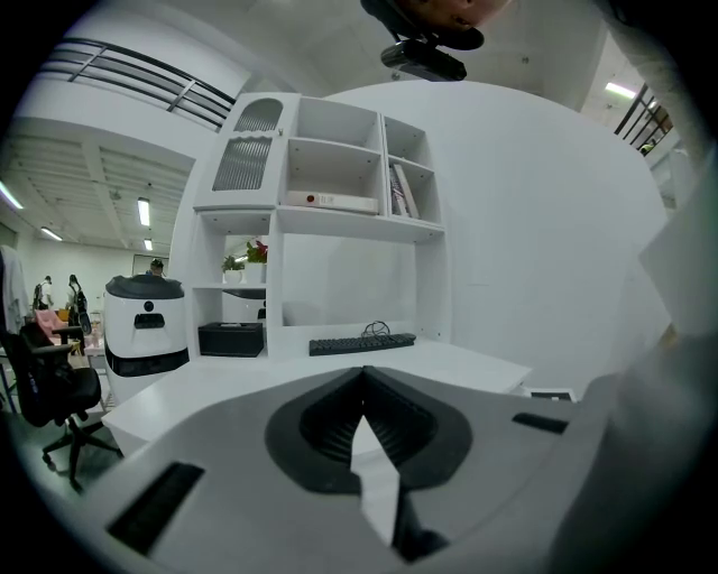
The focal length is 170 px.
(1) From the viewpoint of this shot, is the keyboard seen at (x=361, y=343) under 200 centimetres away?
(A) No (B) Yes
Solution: (B) Yes
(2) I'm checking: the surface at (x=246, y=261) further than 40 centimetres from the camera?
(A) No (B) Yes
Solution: (B) Yes
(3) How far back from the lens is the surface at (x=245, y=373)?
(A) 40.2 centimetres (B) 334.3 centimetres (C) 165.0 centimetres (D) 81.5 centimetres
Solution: (A) 40.2 centimetres
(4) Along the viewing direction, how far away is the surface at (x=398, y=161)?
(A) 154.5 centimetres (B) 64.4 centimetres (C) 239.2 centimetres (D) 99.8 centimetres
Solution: (B) 64.4 centimetres
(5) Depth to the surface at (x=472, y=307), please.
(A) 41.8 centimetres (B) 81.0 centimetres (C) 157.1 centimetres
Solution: (B) 81.0 centimetres
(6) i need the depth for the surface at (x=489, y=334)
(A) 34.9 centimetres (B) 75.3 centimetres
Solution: (B) 75.3 centimetres
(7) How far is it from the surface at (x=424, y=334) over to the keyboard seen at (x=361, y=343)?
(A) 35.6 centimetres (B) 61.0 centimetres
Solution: (A) 35.6 centimetres
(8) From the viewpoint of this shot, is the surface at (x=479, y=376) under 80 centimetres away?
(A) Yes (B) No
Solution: (A) Yes
